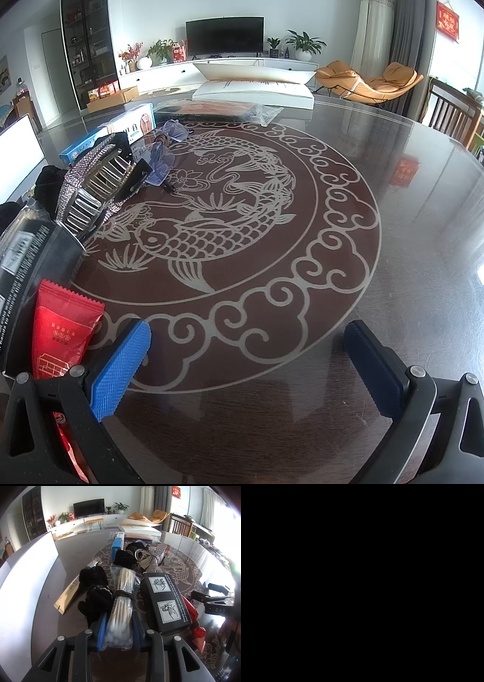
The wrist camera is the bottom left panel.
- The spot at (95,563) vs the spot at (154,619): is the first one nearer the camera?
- nope
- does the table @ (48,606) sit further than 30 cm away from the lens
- nope
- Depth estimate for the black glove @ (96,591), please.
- The depth of the black glove @ (96,591) is 11.9 cm.
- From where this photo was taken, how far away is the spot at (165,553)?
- By my estimate, the spot at (165,553) is 28.1 cm from the camera.
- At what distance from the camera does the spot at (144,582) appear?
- The depth of the spot at (144,582) is 13.7 cm.
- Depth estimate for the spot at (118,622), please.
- The spot at (118,622) is at a depth of 9.5 cm.
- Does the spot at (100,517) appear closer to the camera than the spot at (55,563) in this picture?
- nope
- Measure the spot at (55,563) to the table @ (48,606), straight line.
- The spot at (55,563) and the table @ (48,606) sit about 17.1 cm from each other.
